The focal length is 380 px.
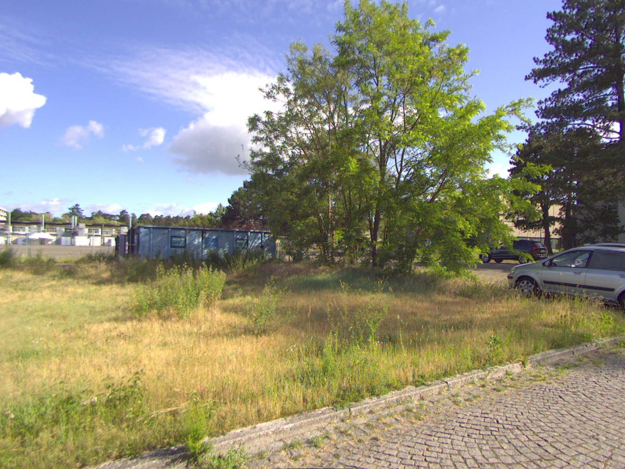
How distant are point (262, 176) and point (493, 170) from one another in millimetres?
8352

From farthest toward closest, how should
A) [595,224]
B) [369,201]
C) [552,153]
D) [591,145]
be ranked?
[595,224]
[591,145]
[552,153]
[369,201]

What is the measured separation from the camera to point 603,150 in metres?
21.7

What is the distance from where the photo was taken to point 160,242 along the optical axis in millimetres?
16680

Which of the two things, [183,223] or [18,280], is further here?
[183,223]

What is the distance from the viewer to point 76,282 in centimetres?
1085

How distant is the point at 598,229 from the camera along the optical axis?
46.7 m

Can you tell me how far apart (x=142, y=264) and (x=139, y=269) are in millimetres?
252

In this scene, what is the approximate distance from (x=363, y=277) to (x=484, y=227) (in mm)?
3929

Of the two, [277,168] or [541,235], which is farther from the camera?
[541,235]

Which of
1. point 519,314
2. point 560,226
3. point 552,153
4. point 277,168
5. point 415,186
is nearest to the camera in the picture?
point 519,314

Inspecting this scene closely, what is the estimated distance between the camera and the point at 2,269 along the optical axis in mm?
11853

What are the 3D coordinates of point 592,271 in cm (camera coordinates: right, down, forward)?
(690, 88, 934)

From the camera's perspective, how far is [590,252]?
9.51 meters

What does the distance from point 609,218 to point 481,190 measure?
48694mm

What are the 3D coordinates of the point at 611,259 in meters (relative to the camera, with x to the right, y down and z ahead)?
(7.19, 0.58, 9.11)

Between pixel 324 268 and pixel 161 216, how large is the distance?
958 centimetres

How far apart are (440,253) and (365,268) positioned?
2.42 m

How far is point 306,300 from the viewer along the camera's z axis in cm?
876

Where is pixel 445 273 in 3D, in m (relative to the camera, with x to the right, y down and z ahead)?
(4.13, 1.18, 11.88)

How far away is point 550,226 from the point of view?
47170 millimetres

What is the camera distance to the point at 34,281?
35.8 feet

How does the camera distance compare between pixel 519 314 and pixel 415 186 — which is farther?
pixel 415 186
